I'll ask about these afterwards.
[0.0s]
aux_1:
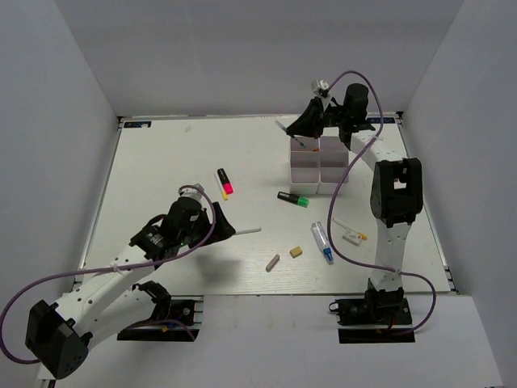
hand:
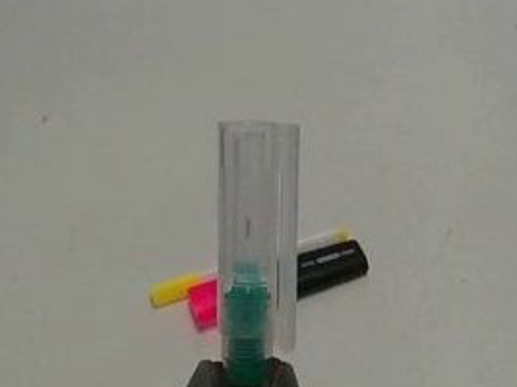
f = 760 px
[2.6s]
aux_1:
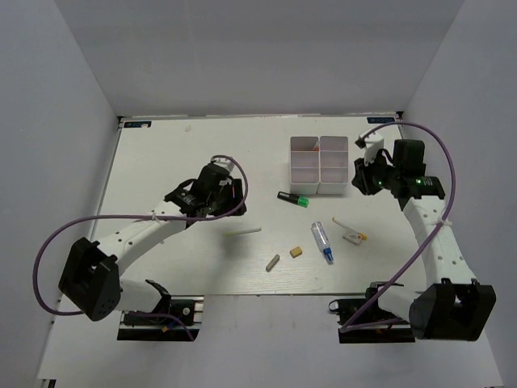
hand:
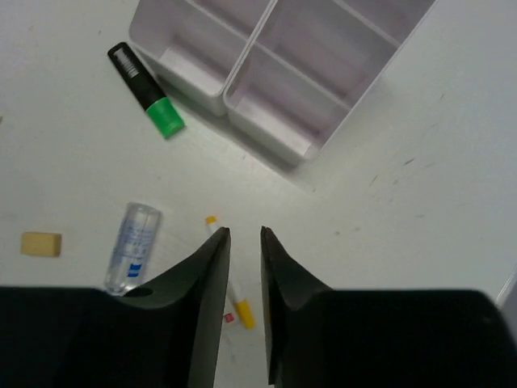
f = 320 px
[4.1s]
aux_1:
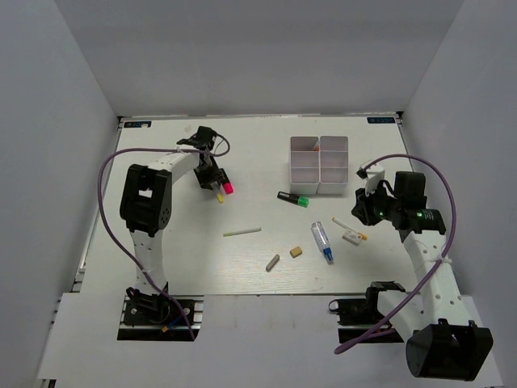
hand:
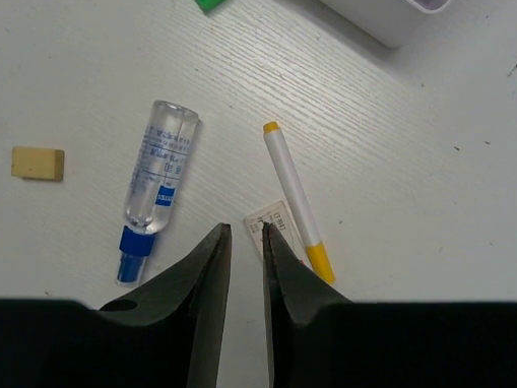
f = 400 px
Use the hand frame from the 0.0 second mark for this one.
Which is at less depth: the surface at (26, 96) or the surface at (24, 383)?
Pretty sure it's the surface at (24, 383).
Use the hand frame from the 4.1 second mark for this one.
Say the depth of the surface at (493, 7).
About 27.6 centimetres.
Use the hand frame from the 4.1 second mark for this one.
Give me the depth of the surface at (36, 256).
Its depth is about 30.2 centimetres.
